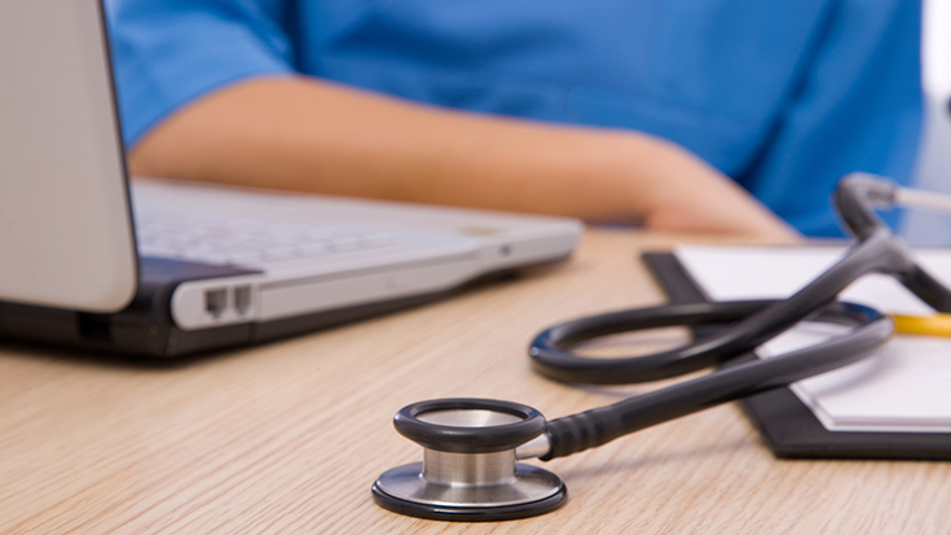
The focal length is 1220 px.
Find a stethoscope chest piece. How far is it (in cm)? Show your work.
Location: (469, 464)
Opposite edges: (386, 472), (559, 479)
Apparent size = sqrt((559 - 386)^2 + (479 - 472)^2) = 173 px
Real size ≈ 4.1 cm
Distance = focal length * real size / apparent size = 1220 * 4.1 / 173 = 28.9 cm
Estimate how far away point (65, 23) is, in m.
0.313
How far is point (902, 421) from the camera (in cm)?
32.3
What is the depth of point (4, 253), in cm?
34.9
